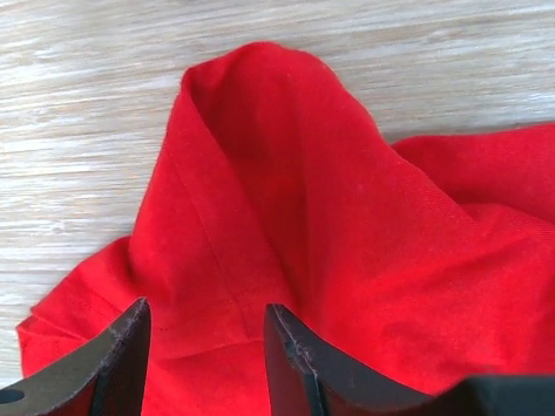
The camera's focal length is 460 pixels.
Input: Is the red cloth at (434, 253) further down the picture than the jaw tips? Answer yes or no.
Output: no
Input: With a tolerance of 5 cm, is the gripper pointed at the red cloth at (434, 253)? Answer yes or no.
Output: no
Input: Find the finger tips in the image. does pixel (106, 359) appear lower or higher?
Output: lower
